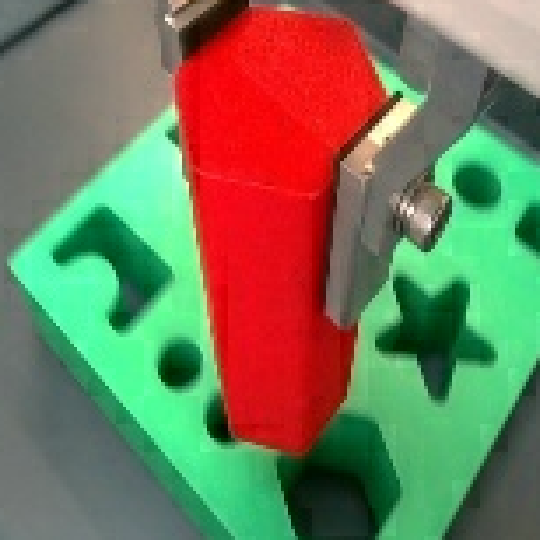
From the camera, how far is point (138,222), in cm?
roughly 29.9 cm
In this photo, does point (317,113) lie less than 21 cm from the point the shot was taken from? Yes or no?
yes
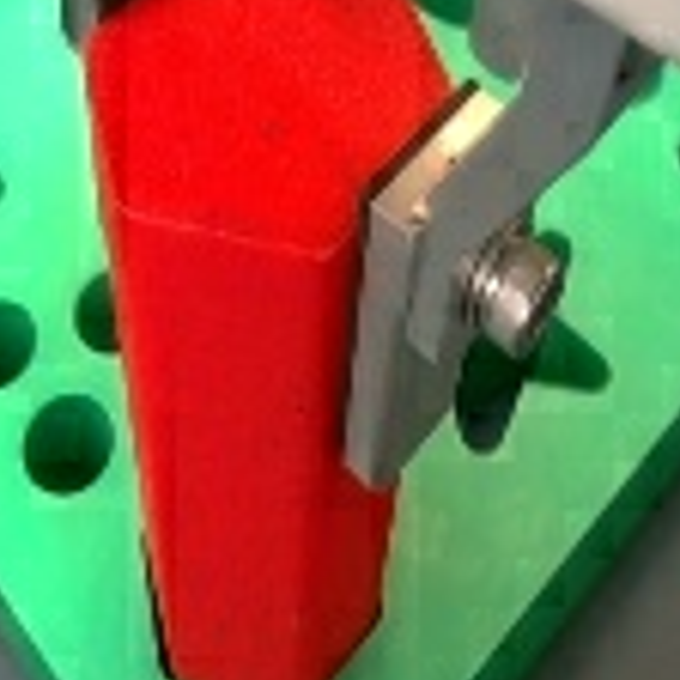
From the camera, how far is point (646,622), in cm?
roughly 25.6 cm
In this photo, does point (361,598) lie less than 10 cm from the point the shot was taken from? Yes or no?
no
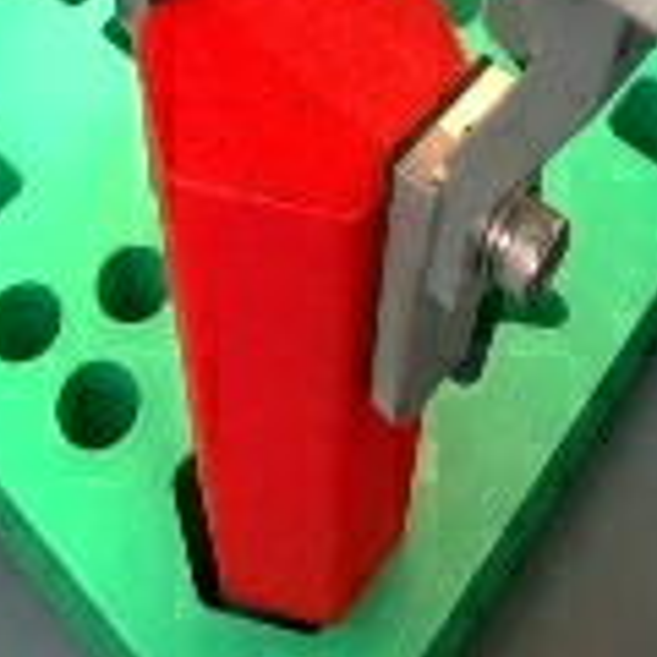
From the camera, how far is point (391,35), in cm?
roughly 12.7 cm
In this photo, does point (561,13) lie less than 7.6 cm from the point the shot was taken from? Yes or no?
no
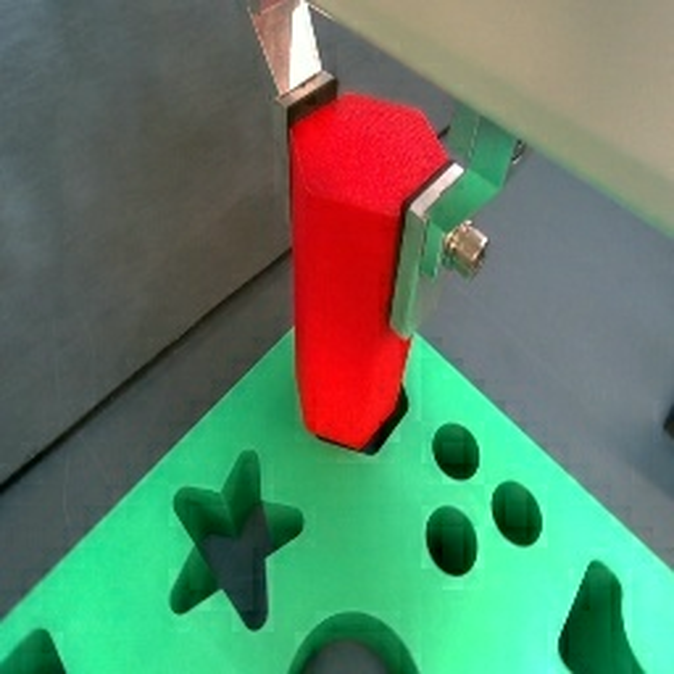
From the camera, how far is point (306,559), in cm?
roughly 16.8 cm
In this photo, does point (53,46) lie less than 40 cm from the point the shot was taken from? Yes or no?
yes
